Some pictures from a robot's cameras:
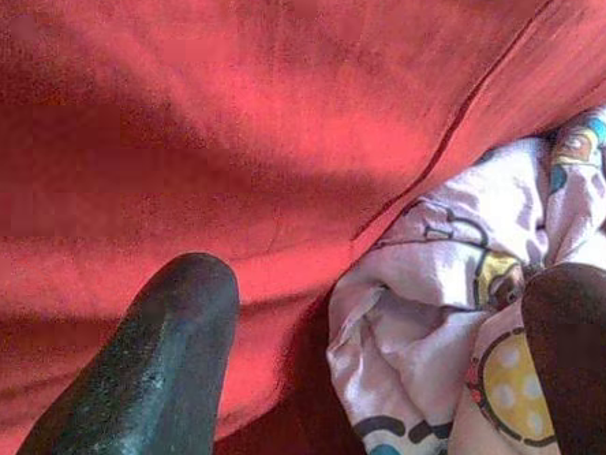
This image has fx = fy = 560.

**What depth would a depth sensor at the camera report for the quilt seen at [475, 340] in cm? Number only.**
36.4

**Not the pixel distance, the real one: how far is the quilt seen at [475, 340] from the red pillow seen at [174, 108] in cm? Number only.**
30.4

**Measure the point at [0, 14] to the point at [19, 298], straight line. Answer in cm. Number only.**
7.4

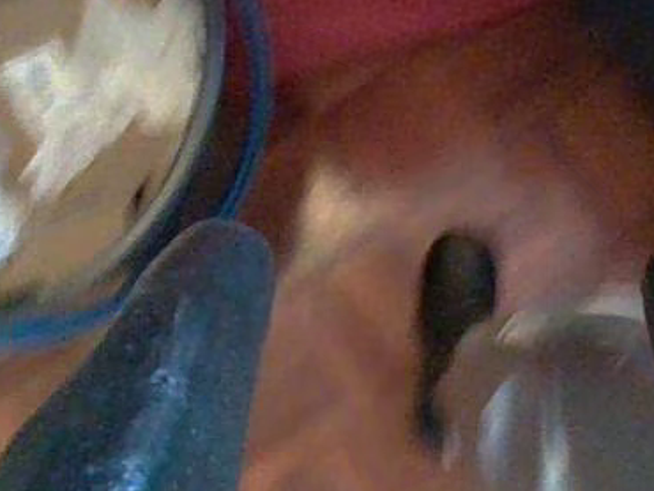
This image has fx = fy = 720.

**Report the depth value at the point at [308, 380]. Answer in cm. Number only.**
64.2

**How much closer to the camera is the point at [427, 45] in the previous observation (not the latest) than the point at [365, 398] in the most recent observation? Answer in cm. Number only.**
48.2

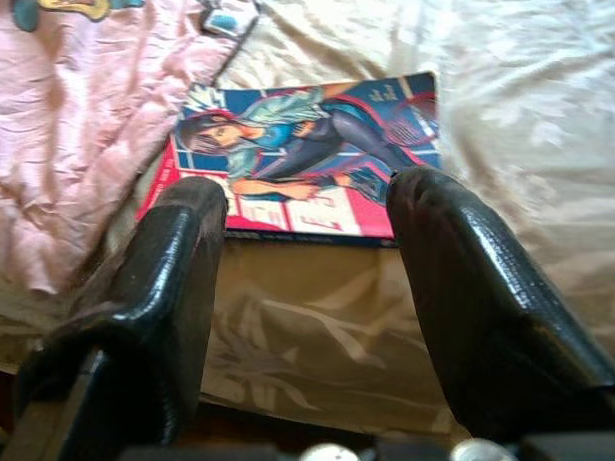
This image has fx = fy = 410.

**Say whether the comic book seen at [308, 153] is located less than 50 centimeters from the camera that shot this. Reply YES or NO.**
YES.

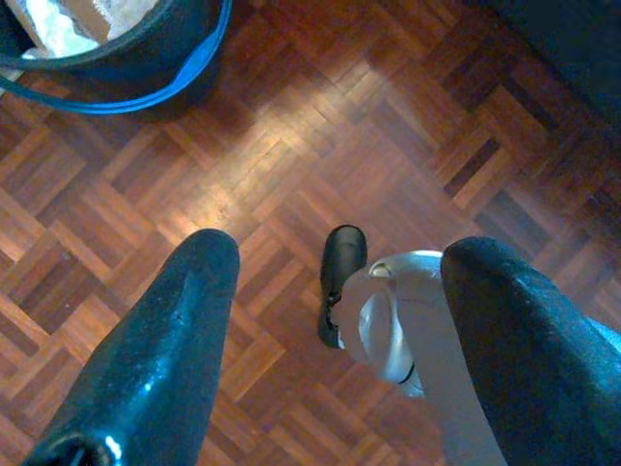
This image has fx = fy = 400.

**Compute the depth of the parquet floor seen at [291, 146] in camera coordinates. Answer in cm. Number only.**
64.3

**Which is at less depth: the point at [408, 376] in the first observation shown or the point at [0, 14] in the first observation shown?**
point at [0, 14] in the first observation shown

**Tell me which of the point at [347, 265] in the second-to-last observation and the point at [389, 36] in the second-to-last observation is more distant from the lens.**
point at [389, 36] in the second-to-last observation

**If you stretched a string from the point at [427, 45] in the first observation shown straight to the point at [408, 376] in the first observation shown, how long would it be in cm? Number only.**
26.9

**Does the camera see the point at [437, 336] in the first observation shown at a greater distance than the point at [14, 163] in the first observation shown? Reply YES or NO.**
YES.

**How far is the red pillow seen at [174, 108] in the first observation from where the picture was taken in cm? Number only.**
11.6

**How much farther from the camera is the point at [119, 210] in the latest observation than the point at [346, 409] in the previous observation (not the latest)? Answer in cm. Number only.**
28.1

